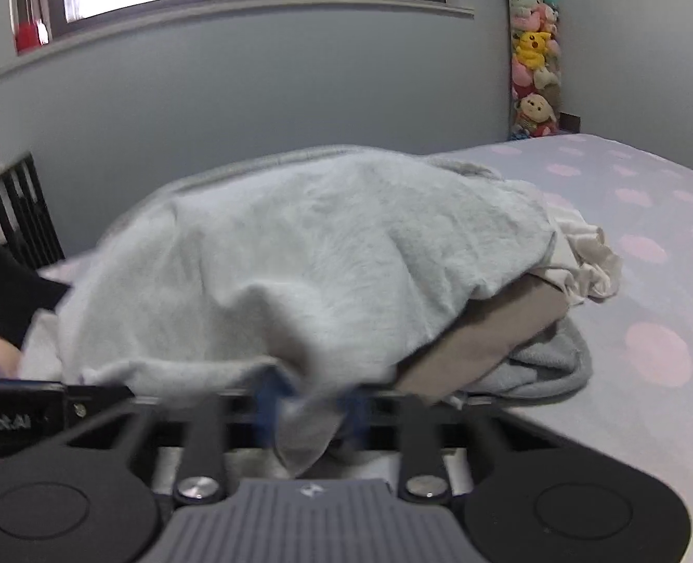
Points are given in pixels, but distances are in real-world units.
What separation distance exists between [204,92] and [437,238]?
3.785ft

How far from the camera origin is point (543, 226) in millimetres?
238

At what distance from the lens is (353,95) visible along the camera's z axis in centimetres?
132.8

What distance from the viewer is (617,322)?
270mm

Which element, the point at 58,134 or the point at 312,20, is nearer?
the point at 58,134

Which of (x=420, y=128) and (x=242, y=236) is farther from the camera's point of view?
(x=420, y=128)

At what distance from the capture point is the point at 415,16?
4.265 feet

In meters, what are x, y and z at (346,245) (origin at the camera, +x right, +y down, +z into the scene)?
(0.000, -0.018, 0.199)

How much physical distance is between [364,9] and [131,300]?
4.771 ft

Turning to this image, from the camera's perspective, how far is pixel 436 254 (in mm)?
200

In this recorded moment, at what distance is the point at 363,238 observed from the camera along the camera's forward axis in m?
0.201

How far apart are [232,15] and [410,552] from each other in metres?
1.365

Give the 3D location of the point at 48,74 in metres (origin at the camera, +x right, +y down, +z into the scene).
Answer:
(-0.885, -0.635, 0.789)

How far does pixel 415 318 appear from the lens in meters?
0.187

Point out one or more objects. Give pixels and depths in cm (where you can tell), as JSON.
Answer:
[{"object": "beige garment", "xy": [475, 337], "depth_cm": 20.9}, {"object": "bed sheet", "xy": [657, 296]}, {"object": "sweatshirt", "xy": [321, 264], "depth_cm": 19.3}]

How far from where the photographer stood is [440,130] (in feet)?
5.184

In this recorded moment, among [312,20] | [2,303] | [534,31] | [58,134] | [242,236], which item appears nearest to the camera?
[242,236]

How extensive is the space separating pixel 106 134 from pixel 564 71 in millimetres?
1985
